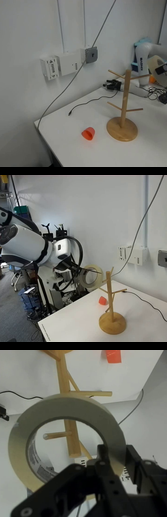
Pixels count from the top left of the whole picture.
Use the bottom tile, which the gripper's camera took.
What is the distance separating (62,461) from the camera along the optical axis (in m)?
0.739

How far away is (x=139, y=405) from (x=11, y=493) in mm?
726

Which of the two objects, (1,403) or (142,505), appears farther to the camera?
(1,403)

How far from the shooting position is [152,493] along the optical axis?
0.099 metres

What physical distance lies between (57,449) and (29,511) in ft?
2.227

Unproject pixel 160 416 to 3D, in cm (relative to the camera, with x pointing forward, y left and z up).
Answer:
(85.9, -38.8, 8.6)

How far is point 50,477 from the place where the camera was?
0.182 meters

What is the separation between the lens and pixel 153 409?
0.875 m

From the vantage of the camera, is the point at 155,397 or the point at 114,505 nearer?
the point at 114,505

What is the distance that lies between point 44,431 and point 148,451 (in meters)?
0.485

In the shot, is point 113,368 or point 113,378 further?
point 113,378

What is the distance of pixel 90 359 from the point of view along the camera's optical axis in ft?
1.834

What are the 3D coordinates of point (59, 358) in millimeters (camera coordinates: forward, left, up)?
(368, 52, 161)

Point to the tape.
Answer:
(70, 407)

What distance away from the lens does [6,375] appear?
0.562m

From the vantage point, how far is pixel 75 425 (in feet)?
1.034

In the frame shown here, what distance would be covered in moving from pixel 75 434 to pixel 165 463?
24.03 inches

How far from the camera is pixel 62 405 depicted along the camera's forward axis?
0.467 ft
